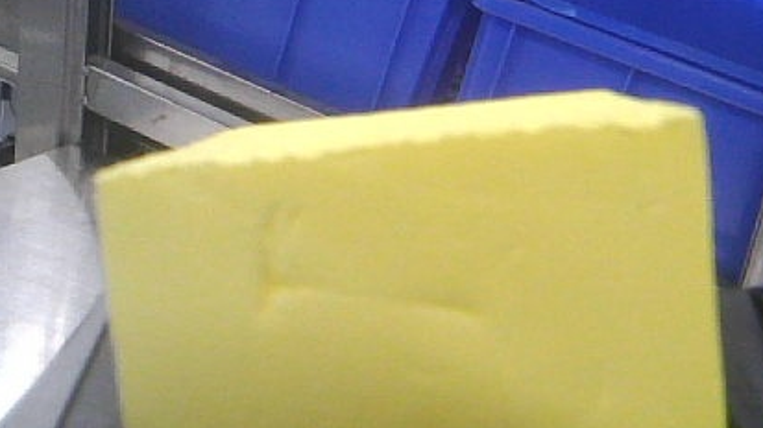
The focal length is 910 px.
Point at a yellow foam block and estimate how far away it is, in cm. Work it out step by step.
Position in the image: (418, 303)
Opposite edges: (116, 372), (717, 329)
Span in the image = sqrt((717 - 116)^2 + (372 - 329)^2) = 603 px
Actual span: about 5.2 cm
Distance from the camera = focal length * actual span / span in the image = 910 * 5.2 / 603 = 7.8 cm
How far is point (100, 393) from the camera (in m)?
0.089
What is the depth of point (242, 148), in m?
0.078
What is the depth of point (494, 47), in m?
0.735
